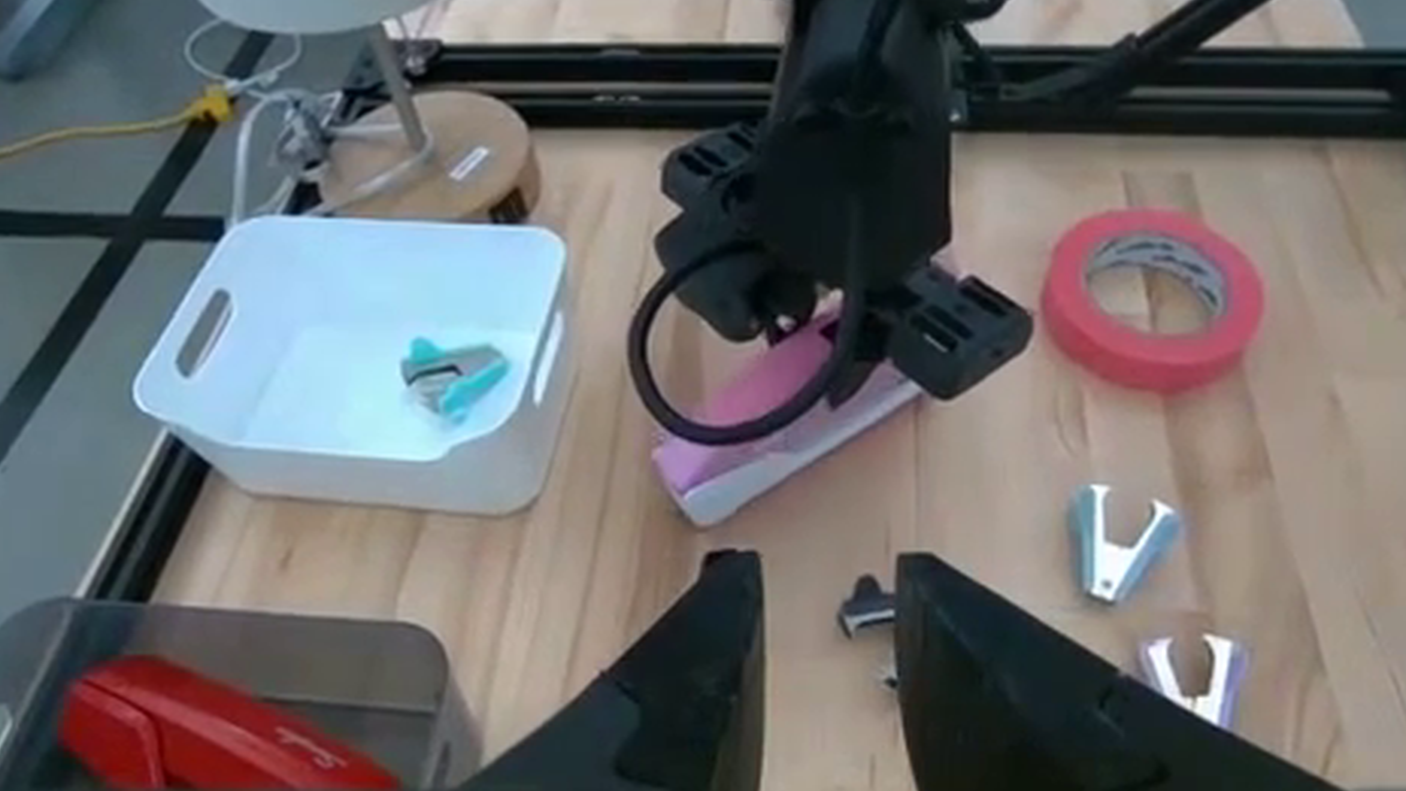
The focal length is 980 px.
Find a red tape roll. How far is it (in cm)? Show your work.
Position in the image: (1137, 237)
Edge pixels: (1056, 252), (1246, 347)
Apparent size = √((1246 − 1056)² + (347 − 252)²) = 212 px
True size ≈ 11.6 cm
Distance from the camera = focal length × true size ÷ apparent size = 980 × 11.6 ÷ 212 = 53.6 cm
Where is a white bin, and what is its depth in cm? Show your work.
Position in the image: (268, 380)
Edge pixels: (345, 502), (363, 223)
Apparent size = √((363 − 345)² + (502 − 223)²) = 280 px
True size ≈ 15.3 cm
Distance from the camera = focal length × true size ÷ apparent size = 980 × 15.3 ÷ 280 = 53.5 cm
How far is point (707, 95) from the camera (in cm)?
69.5
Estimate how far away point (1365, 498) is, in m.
0.496
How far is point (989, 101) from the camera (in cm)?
66.2
